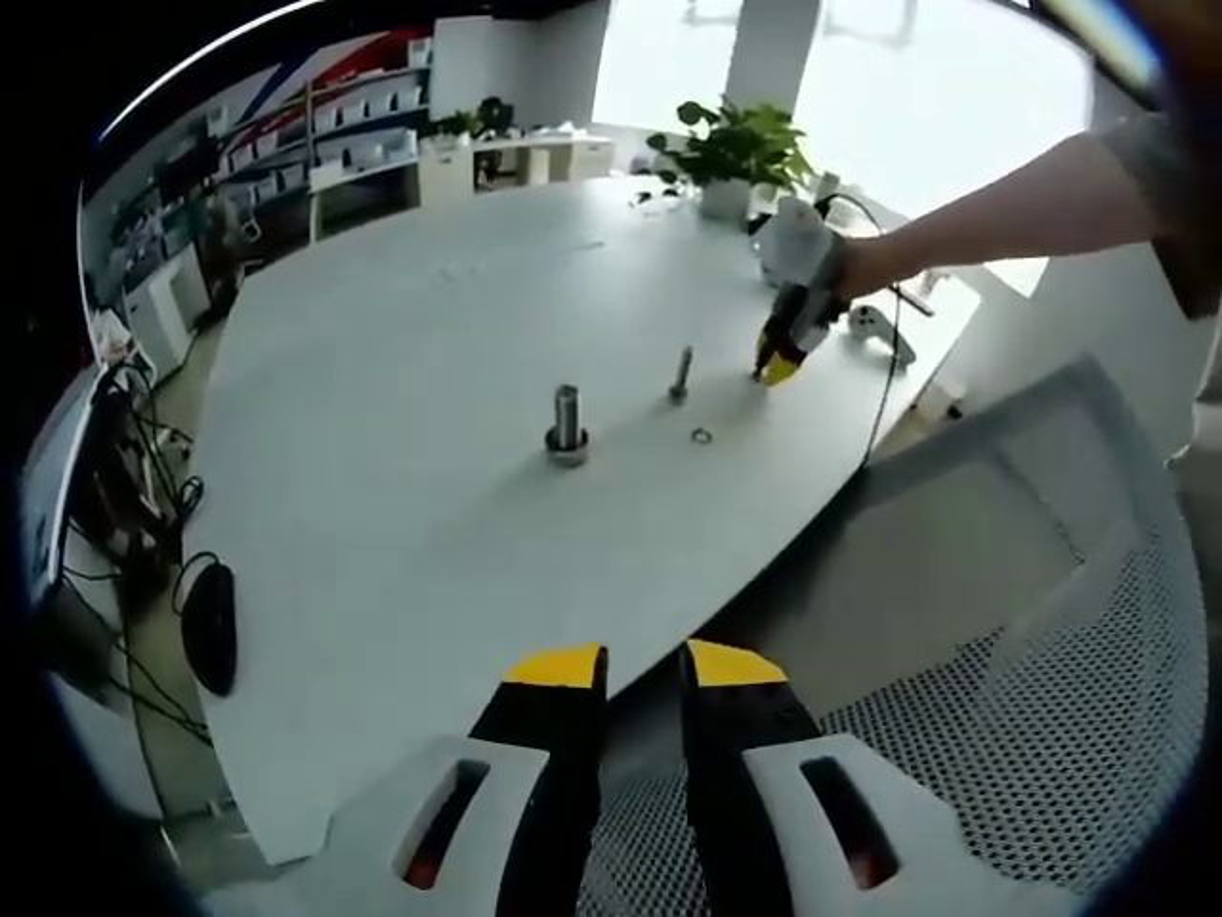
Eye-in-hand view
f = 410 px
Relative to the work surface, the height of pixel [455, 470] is 0.0 cm.
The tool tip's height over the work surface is 13.5 cm.
